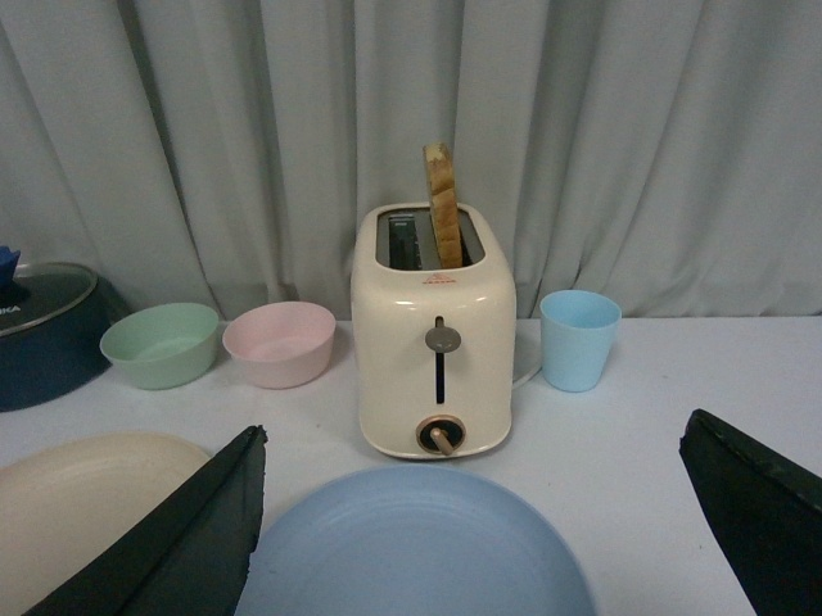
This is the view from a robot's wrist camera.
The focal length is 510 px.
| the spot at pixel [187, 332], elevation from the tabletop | 1.7 centimetres |
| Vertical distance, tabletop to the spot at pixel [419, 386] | 8.9 centimetres |
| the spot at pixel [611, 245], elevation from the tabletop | 10.8 centimetres |
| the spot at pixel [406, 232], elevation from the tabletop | 15.0 centimetres |
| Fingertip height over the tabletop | 26.2 centimetres |
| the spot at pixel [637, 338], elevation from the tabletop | 0.0 centimetres |
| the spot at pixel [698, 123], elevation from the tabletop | 23.3 centimetres |
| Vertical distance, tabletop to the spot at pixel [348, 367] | 0.0 centimetres |
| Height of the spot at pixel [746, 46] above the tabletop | 29.8 centimetres |
